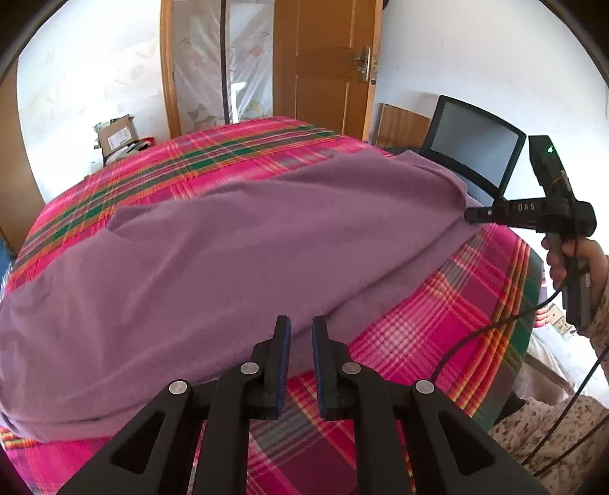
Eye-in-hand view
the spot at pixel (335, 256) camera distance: 18.6 centimetres
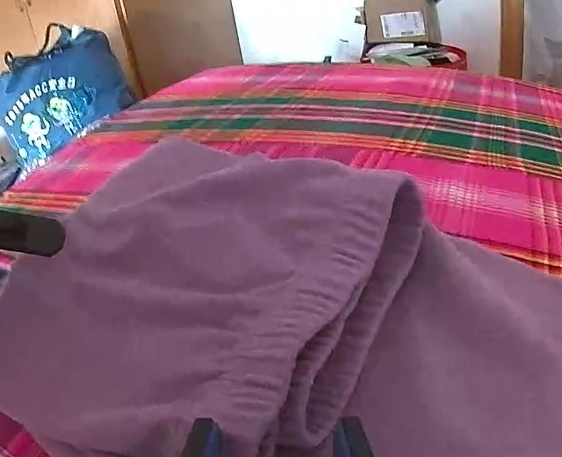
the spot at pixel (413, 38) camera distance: 118.0 centimetres
